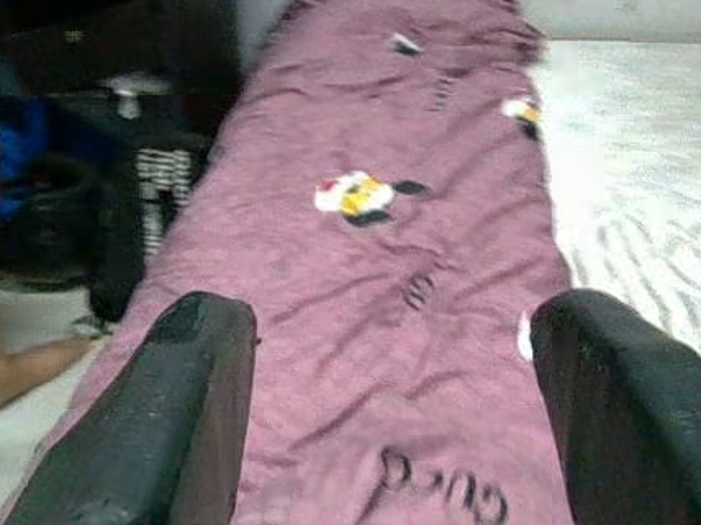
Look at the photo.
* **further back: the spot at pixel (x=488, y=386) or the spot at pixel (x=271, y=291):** The spot at pixel (x=271, y=291).
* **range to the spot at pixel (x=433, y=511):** 39 centimetres.
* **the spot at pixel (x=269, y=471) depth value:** 47 centimetres.
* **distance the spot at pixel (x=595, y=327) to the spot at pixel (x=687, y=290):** 66 centimetres.
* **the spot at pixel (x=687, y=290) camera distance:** 67 centimetres.
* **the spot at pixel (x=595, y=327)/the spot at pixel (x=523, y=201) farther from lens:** The spot at pixel (x=523, y=201).
